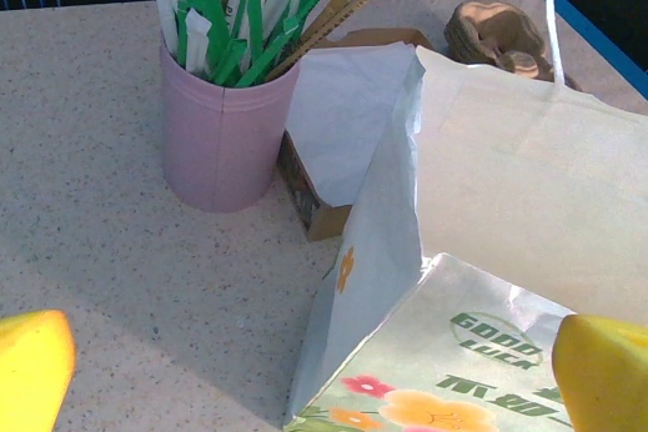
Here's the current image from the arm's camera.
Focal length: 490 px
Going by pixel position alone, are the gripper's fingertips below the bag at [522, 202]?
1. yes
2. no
1. yes
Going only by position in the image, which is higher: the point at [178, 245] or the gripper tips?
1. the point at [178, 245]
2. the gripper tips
1. the point at [178, 245]
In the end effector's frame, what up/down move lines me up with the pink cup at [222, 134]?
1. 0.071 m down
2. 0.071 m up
1. 0.071 m down
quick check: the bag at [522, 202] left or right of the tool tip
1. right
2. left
1. right
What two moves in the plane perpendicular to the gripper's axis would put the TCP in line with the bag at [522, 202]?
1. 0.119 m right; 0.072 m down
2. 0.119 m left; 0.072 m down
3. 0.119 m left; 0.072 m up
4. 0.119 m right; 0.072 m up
1. 0.119 m right; 0.072 m down
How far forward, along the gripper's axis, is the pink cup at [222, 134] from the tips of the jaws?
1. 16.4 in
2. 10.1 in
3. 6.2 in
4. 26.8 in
2. 10.1 in
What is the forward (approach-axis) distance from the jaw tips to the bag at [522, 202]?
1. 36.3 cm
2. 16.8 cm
2. 16.8 cm
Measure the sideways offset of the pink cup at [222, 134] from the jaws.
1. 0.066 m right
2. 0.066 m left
2. 0.066 m left
